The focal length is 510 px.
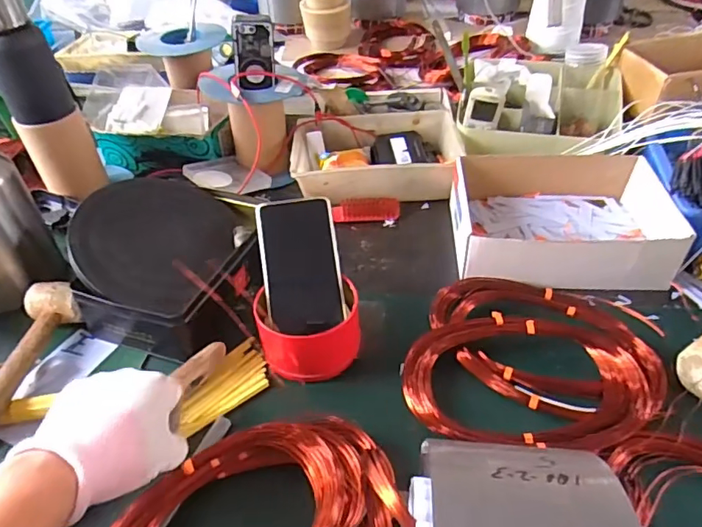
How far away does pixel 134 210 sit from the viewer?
0.614 metres

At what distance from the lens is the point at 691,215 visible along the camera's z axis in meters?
0.578

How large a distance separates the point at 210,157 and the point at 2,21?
12.12 inches

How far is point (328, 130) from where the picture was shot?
84.5 cm

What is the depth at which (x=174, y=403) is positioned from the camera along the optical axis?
1.358 feet

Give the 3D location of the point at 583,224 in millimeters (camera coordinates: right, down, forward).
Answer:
(307, -51, 680)

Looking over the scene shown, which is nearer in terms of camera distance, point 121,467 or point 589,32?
point 121,467

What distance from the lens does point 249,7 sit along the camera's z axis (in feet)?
4.774

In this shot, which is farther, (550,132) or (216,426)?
(550,132)

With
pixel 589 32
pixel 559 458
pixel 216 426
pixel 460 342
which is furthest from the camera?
pixel 589 32

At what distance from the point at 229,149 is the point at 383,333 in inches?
17.85

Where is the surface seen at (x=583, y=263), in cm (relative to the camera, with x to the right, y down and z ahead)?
(27.1, 0.0, 60.0)

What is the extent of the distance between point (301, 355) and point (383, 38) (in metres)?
1.010

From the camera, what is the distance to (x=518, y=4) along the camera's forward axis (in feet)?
4.376

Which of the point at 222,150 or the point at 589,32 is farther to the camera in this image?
the point at 589,32

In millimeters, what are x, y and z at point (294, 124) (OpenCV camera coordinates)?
(-92, -227, 841)

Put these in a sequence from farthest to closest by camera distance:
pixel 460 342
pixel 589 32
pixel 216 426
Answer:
pixel 589 32 → pixel 460 342 → pixel 216 426

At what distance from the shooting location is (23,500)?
298 millimetres

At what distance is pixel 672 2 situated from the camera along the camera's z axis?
1515 mm

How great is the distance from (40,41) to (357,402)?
601mm

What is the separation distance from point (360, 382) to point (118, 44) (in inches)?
43.11

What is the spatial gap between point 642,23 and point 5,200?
145.1 centimetres

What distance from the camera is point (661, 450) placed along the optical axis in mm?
431
